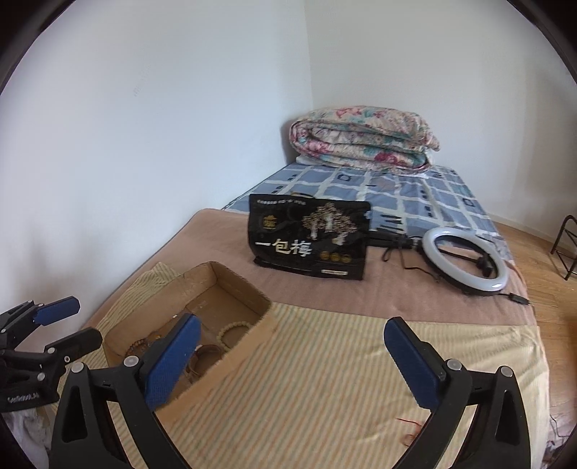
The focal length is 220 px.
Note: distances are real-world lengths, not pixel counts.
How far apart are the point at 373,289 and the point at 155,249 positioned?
56.4 centimetres

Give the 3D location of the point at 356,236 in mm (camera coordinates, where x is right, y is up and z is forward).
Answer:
(116, 25, 380)

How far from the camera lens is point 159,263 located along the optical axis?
48.1 centimetres

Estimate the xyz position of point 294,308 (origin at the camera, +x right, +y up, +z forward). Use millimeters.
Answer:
(8, -99, 368)

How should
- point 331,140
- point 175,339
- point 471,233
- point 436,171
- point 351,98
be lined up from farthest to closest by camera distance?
point 351,98 > point 436,171 > point 331,140 > point 471,233 > point 175,339

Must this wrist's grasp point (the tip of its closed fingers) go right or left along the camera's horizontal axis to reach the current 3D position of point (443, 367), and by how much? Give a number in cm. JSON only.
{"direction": "right", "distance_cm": 5.6}

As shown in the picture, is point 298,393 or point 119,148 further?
point 119,148

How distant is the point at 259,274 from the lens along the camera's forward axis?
17.88 inches

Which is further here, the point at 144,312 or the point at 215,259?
the point at 215,259

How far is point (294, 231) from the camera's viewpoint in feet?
1.38

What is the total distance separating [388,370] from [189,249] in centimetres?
51.8

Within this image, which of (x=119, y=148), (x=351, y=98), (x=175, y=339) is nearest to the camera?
(x=175, y=339)

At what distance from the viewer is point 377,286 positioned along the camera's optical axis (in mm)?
398

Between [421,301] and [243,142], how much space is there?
808 mm

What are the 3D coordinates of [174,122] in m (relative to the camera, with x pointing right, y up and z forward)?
(-0.326, 0.361, 0.485)

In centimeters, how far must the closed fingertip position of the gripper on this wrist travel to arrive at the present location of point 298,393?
19.7

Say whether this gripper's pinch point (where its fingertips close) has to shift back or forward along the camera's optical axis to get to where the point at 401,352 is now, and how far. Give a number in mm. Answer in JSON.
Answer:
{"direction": "back", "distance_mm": 47}

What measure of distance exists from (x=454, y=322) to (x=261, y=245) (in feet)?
1.33

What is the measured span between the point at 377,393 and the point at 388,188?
789 millimetres

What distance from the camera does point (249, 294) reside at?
351mm

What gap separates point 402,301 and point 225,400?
13.33 inches

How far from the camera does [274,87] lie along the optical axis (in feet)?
2.84

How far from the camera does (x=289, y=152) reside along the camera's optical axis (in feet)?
3.83

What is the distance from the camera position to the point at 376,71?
1.00 meters

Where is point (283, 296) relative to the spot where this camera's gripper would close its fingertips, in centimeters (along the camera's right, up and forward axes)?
(-1.3, -4.7, 27.0)

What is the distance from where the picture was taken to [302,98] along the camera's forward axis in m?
1.16

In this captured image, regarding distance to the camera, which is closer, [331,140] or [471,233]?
[471,233]
